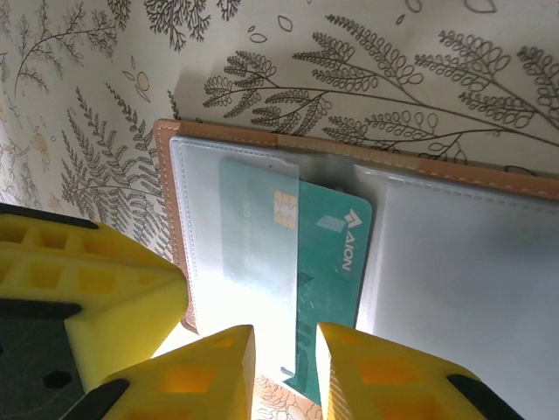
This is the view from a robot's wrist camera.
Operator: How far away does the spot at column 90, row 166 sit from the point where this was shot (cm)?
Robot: roughly 19.0 cm
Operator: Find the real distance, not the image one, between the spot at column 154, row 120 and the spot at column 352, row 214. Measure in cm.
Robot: roughly 9.7 cm
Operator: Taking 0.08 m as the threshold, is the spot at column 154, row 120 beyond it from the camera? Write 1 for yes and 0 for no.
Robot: 1
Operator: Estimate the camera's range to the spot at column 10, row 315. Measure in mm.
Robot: roughly 72 mm
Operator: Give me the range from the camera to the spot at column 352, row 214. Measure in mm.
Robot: roughly 91 mm
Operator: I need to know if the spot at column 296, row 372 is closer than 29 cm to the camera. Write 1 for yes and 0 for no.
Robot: 1
